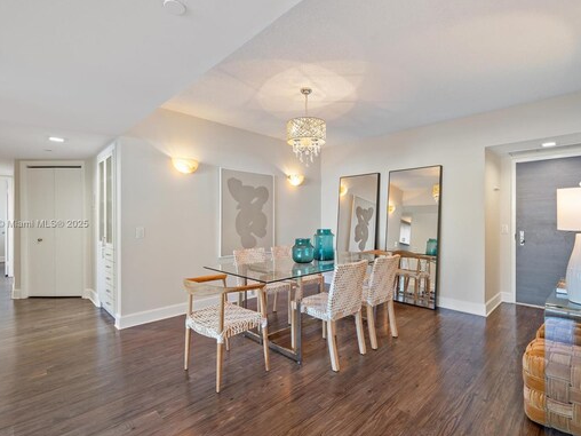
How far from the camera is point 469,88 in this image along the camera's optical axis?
3.08 m

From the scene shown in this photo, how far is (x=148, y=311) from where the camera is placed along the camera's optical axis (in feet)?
12.2

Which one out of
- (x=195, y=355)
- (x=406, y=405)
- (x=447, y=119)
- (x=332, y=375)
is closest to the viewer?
(x=406, y=405)

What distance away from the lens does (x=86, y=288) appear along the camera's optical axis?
199 inches

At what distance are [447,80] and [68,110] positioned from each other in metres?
3.63

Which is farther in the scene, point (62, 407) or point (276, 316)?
point (276, 316)

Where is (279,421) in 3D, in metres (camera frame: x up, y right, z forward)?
(-1.29, -0.06, 1.85)

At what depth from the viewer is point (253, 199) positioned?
185 inches

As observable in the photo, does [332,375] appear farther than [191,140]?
No

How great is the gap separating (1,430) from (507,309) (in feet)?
17.3

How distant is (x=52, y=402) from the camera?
215cm

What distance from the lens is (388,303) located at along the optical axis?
3.15m

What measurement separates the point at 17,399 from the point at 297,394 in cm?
197

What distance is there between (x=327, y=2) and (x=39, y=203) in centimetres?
550

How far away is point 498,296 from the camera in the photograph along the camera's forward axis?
4.24 m

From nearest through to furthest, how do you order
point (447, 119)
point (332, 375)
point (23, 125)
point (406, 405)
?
point (406, 405)
point (332, 375)
point (23, 125)
point (447, 119)

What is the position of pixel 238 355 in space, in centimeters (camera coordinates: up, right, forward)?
(-129, -47, 278)

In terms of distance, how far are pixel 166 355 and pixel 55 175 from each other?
4.13 m

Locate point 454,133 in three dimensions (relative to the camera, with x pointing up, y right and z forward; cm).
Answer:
(118, 231, 404)

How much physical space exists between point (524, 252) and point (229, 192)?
4.46 meters

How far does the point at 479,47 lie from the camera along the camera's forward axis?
235 cm

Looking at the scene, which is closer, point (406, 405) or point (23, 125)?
point (406, 405)

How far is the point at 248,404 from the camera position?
2.04m
